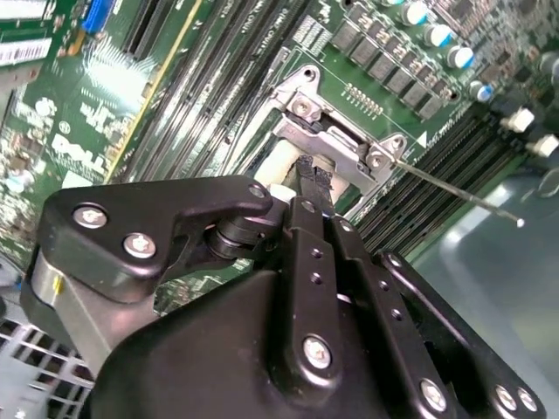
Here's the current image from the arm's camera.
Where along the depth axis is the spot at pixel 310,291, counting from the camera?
The spot at pixel 310,291 appears at a camera distance of 77 millimeters.
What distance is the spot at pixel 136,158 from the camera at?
The spot at pixel 136,158 sits 172 millimeters from the camera.
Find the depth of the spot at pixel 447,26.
The range from the camera to the spot at pixel 447,26 is 139 millimeters.
